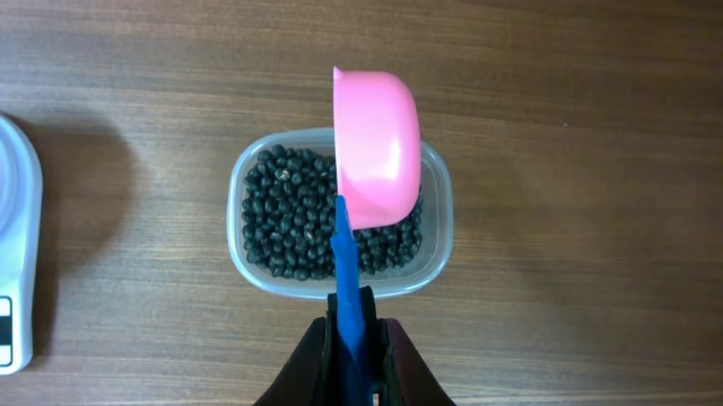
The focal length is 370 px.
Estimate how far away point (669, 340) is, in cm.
34.4
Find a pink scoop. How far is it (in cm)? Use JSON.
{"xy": [377, 142], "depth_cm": 13.7}
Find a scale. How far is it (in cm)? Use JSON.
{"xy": [20, 176], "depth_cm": 29.2}
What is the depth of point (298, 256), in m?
0.262
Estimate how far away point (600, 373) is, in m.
0.336
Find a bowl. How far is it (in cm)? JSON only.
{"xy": [392, 282], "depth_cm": 26.1}
